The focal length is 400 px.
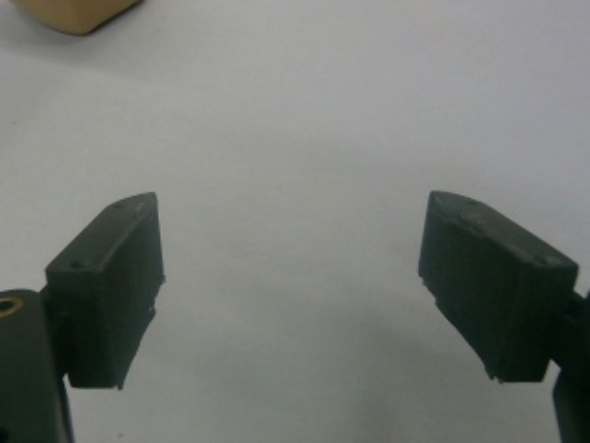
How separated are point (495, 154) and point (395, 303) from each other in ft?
0.242

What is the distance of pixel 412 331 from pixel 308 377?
34mm

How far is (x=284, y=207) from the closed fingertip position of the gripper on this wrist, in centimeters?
3.3

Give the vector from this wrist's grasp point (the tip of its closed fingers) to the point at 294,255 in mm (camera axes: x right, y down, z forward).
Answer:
(0, 5, 21)

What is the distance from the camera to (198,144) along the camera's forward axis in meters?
0.159

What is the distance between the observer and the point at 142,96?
0.568 feet

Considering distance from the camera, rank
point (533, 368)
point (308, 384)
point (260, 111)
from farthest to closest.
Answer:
1. point (260, 111)
2. point (308, 384)
3. point (533, 368)

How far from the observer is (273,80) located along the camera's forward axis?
17.8 centimetres

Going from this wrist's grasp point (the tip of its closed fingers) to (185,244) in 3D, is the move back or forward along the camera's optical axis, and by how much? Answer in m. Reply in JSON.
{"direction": "forward", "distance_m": 0.023}

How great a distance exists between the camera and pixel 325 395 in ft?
0.367

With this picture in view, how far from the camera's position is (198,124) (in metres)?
0.164

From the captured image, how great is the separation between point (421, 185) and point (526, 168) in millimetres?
40

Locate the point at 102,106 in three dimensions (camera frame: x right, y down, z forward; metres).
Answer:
(-0.085, -0.051, 0.171)

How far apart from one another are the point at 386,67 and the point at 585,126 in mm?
81

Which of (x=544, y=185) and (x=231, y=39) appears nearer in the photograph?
(x=544, y=185)

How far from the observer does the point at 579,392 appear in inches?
2.70

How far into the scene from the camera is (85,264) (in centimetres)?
6.4

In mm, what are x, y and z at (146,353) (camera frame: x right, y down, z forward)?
(-44, 39, 116)

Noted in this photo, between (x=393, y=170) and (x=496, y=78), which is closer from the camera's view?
(x=393, y=170)

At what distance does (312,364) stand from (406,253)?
4.8 centimetres

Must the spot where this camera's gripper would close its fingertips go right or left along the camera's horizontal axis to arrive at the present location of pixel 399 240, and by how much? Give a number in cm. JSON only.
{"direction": "right", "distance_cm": 3.5}

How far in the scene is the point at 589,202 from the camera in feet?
0.477

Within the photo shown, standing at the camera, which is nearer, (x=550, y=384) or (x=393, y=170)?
(x=550, y=384)

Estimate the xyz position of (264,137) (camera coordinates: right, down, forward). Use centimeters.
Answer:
(-1.2, -3.4, 16.1)

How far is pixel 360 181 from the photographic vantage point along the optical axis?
0.149 metres

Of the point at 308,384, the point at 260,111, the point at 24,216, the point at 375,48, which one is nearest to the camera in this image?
the point at 308,384

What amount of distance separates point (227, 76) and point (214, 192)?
0.211 feet
